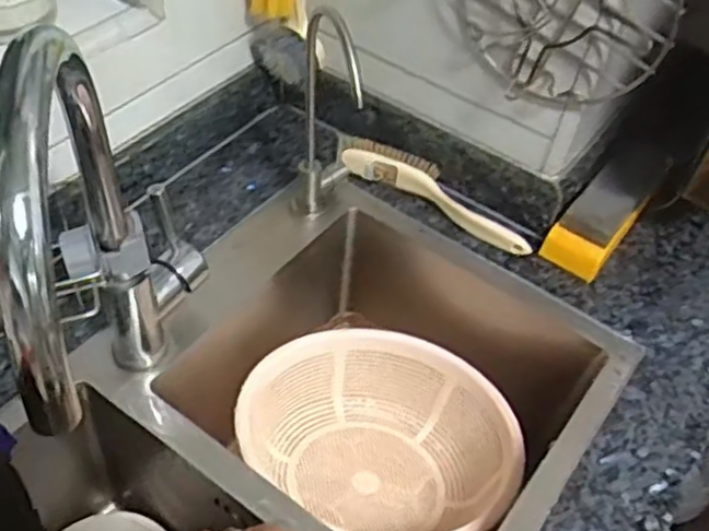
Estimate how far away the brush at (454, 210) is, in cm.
80.7
